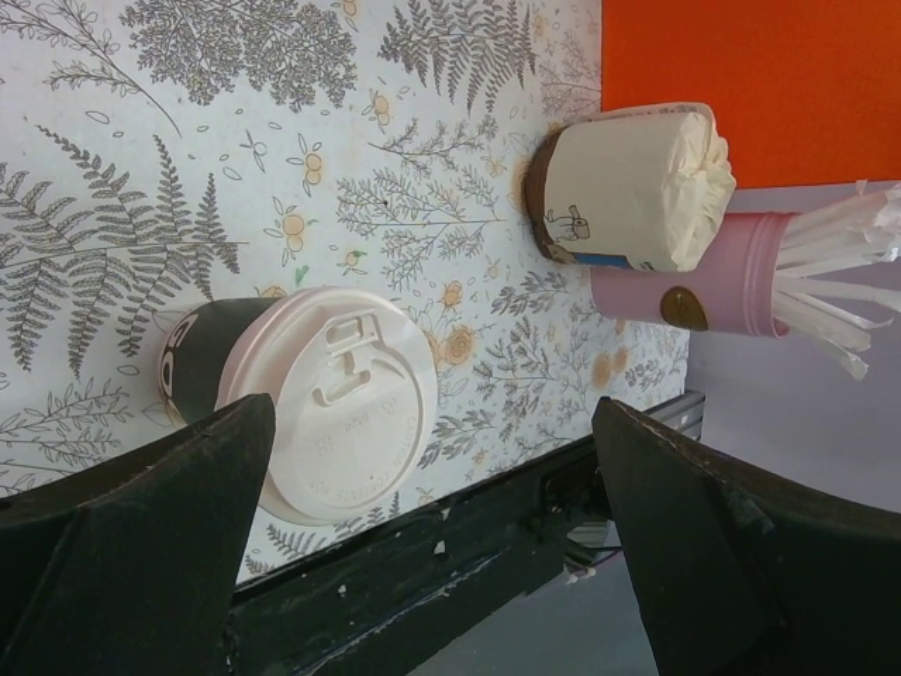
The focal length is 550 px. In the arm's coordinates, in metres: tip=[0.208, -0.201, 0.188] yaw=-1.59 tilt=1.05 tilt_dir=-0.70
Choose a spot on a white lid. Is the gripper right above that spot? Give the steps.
White lid: pixel (342, 362)
Where the gripper would land: (323, 382)
Gap right in the picture ≈ 0.009 m
Gap up in the picture ≈ 0.006 m
Picture right, in the arm's axes = (cos(yaw), sin(yaw)) = (cos(-1.59), sin(-1.59)) = (-0.019, -1.000)
Picture up, in the arm's axes = (-sin(yaw), cos(yaw)) = (1.000, -0.019)
Move = gap right * picture right + gap up * picture up = 0.009 * (-0.019, -1.000) + 0.006 * (1.000, -0.019) = (0.006, -0.009) m
New position = tip + move = (0.208, -0.201) + (0.006, -0.009) = (0.214, -0.210) m
Distance to move = sqrt(0.006^2 + (-0.009)^2) = 0.011 m
Lined up (within 0.02 m)? 0.011 < 0.02, so yes
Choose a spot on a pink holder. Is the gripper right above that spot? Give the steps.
Pink holder: pixel (727, 295)
Where the gripper would land: (323, 382)
Gap right in the picture ≈ 0.378 m
Gap up in the picture ≈ 0.015 m
Picture right, in the arm's axes = (cos(yaw), sin(yaw)) = (cos(-1.59), sin(-1.59)) = (-0.019, -1.000)
Picture up, in the arm's axes = (-sin(yaw), cos(yaw)) = (1.000, -0.019)
Move = gap right * picture right + gap up * picture up = 0.378 * (-0.019, -1.000) + 0.015 * (1.000, -0.019) = (0.008, -0.378) m
New position = tip + move = (0.208, -0.201) + (0.008, -0.378) = (0.216, -0.579) m
Distance to move = sqrt(0.008^2 + (-0.378)^2) = 0.378 m
Lined up (within 0.02 m)? 0.378 >= 0.02, so no
